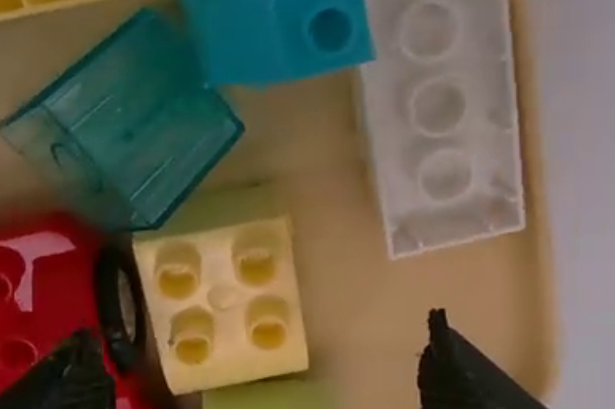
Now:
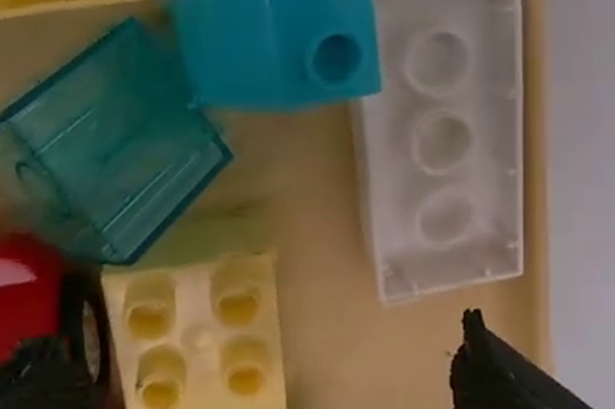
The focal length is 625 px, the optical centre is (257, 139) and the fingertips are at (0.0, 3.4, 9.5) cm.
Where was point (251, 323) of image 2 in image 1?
[271, 283]
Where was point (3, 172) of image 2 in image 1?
[41, 154]
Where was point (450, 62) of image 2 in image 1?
[440, 31]
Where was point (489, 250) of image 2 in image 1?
[491, 206]
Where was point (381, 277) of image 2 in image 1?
[389, 237]
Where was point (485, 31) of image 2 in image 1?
[471, 0]
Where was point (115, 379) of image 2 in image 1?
[150, 342]
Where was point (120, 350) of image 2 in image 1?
[153, 311]
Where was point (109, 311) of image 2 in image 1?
[141, 275]
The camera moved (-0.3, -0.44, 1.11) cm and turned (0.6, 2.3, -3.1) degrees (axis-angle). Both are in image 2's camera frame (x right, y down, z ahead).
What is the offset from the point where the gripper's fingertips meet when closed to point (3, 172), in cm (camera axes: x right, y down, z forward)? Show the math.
Same point in image 1: (41, 154)
Lens distortion: small
Without the rotation = (41, 154) rotated by (-0.6, -2.3, 3.1) degrees = (12, 148)
Parallax in y = 148 − 172 = -24 px
Pixels from centre = 148 − 139 = 9 px
Depth = (focal length × move down − pixels from centre × move ahead) ÷ parallax = (625 × (-0.44) − 9 × 1.11) ÷ (-24) = (-275 − 9.99) ÷ (-24) = -284.99 ÷ (-24) = 11.9 cm
Right of the camera = (x − centre x) × depth ÷ focal length = (3 − 257) × 11.9 ÷ 625 = -4.8 cm
Down from the camera = (y − centre y) × depth ÷ focal length = (172 − 139) × 11.9 ÷ 625 = 0.6 cm
From the fingertips = (right, down, depth) − fingertips = (-4.8, 0.6, 11.9) − (0.0, 3.4, 9.5) = (-4.8, -2.8, 2.4) cm
Is that point where the fingertips would close? no
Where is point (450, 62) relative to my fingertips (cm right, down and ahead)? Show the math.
Same point in image 1: (440, 31)
Lens distortion: small
Without the rotation = (440, 31) rotated by (-0.6, -2.3, 3.1) degrees = (418, 48)
Parallax in x = 418 − 450 = -32 px
Pixels from centre = 418 − 257 = 161 px
Depth = (focal length × move right − pixels from centre × move ahead) ÷ parallax = (625 × (-0.3) − 161 × 1.11) ÷ (-32) = (-187.5 − 178.71) ÷ (-32) = -366.21 ÷ (-32) = 11.4 cm
Right of the camera = (x − centre x) × depth ÷ focal length = (450 − 257) × 11.4 ÷ 625 = 3.5 cm
Down from the camera = (y − centre y) × depth ÷ focal length = (62 − 139) × 11.4 ÷ 625 = -1.4 cm
From the fingertips = (right, down, depth) − fingertips = (3.5, -1.4, 11.4) − (0.0, 3.4, 9.5) = (3.5, -4.8, 1.9) cm
Is that point where the fingertips would close? no
